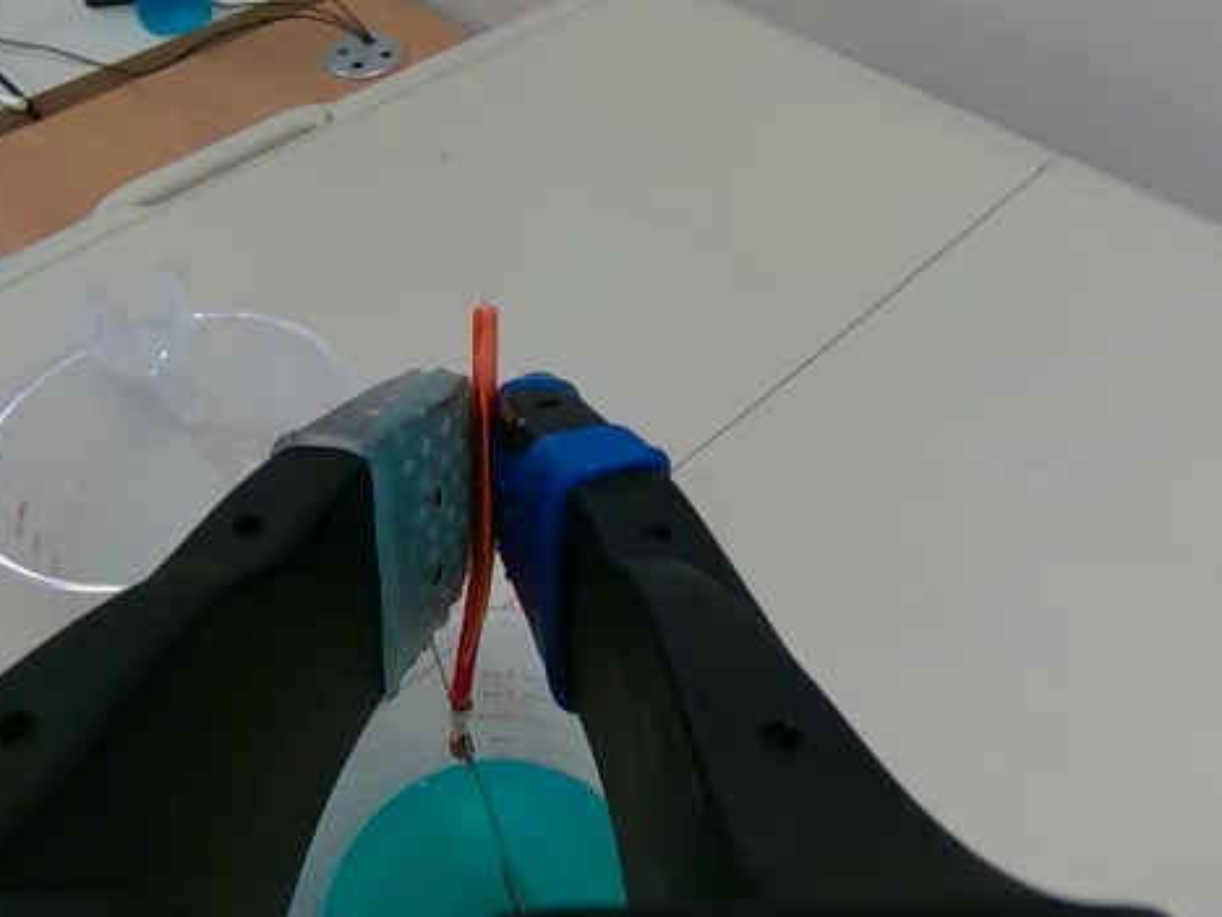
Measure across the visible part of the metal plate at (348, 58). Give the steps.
Real size: about 7.3 cm
Opposite edges: (325, 56), (403, 56)
Size in pixels = 403 - 325 = 78 px
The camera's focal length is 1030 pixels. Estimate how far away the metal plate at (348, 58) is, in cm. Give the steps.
Distance from the camera = focal length * real size / size in pixels = 1030 * 7.3 / 78 = 96.4 cm
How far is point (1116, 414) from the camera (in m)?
0.372
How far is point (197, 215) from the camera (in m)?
0.445
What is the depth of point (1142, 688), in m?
0.304
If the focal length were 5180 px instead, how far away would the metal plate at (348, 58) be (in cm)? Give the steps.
Distance from the camera = focal length * real size / size in pixels = 5180 * 7.3 / 78 = 484.8 cm
